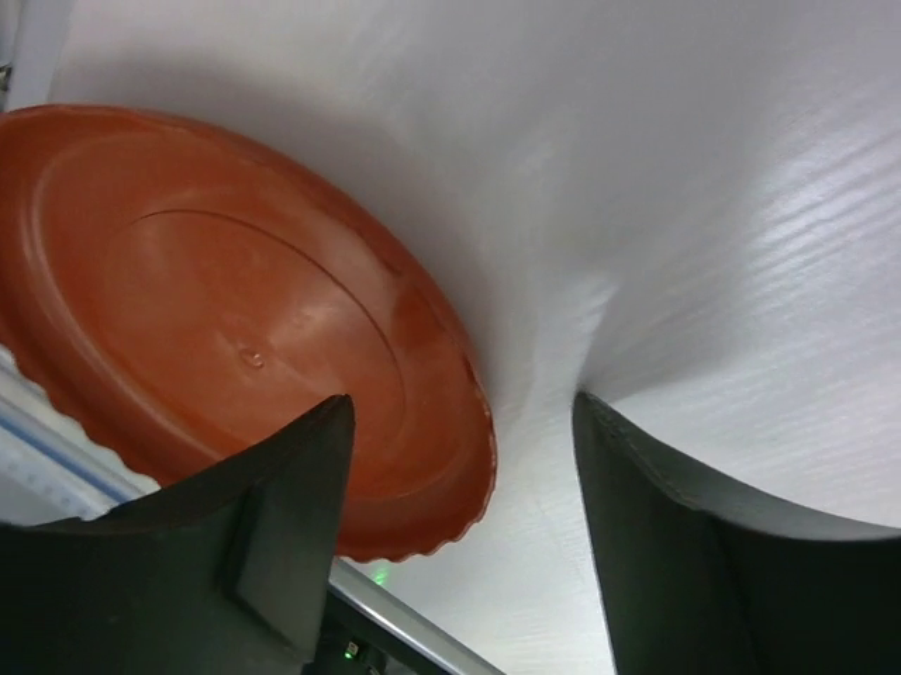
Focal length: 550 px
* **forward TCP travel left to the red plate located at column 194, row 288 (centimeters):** 3.0
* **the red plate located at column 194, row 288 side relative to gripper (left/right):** left
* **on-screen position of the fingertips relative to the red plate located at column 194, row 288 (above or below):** below
